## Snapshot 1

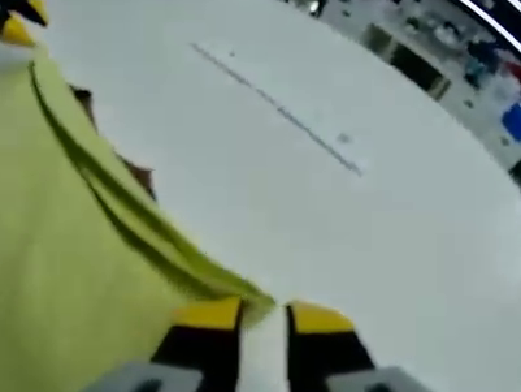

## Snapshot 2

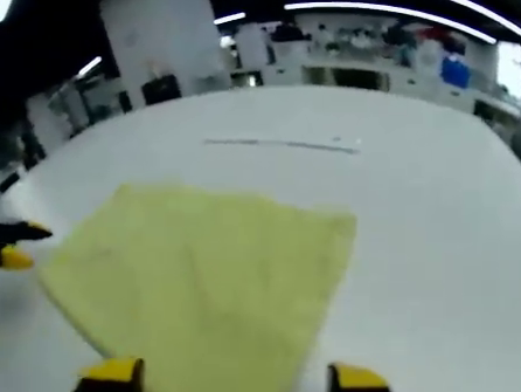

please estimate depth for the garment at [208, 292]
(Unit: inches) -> Its depth is about 7 inches.
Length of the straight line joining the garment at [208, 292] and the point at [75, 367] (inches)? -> Close to 6 inches.
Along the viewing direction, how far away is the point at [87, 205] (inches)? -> 15 inches from the camera.
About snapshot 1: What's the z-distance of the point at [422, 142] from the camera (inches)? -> Close to 16 inches.
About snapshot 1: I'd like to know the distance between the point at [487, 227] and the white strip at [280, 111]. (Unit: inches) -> Roughly 15 inches.
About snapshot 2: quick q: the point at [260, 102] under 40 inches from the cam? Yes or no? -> Yes
